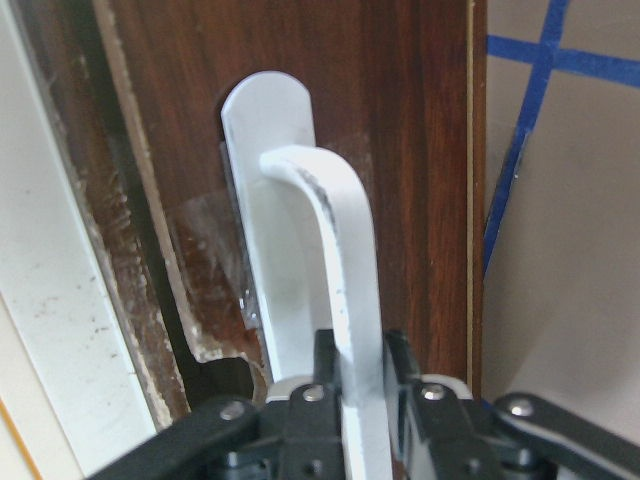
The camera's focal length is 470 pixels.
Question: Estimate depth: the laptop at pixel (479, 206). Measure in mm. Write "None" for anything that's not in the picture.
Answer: None

